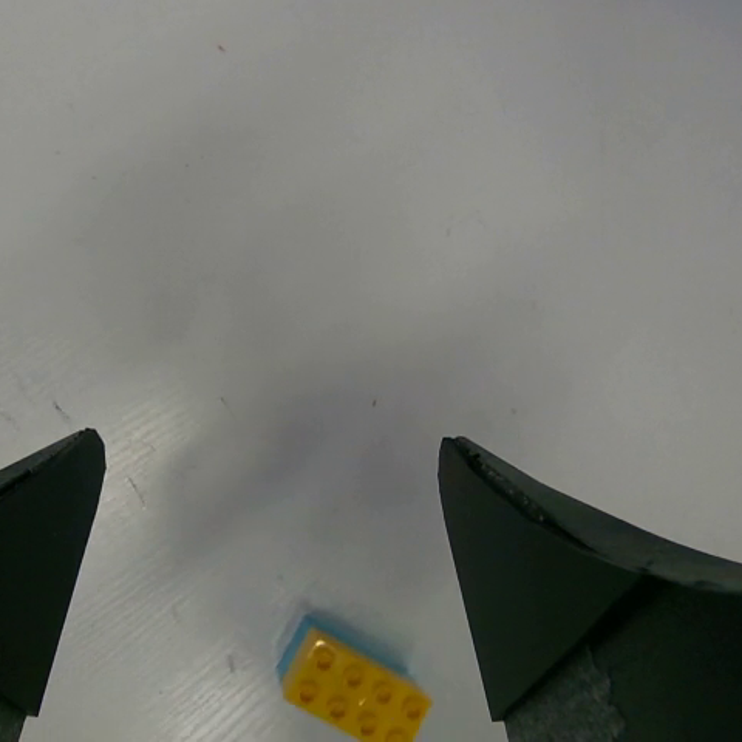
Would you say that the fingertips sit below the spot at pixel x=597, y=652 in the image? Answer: No.
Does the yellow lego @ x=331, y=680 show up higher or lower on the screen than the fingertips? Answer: Lower.
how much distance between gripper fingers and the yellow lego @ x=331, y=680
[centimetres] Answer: 17.7cm.
